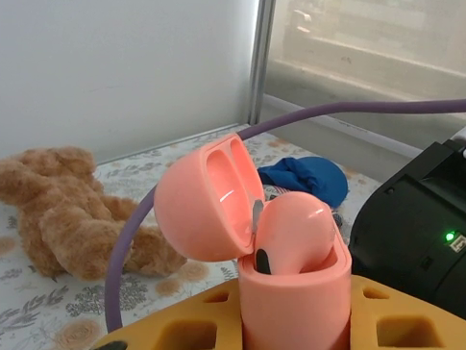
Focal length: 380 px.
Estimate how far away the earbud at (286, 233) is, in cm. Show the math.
Real size ≈ 1.5 cm
Edge pixels: (256, 233), (335, 233)
Apparent size = 335 − 256 = 79 px
Depth = focal length × real size ÷ apparent size = 380 × 1.5 ÷ 79 = 7.2 cm
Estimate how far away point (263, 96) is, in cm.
105.6
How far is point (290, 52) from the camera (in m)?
1.001
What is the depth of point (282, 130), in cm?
108.5
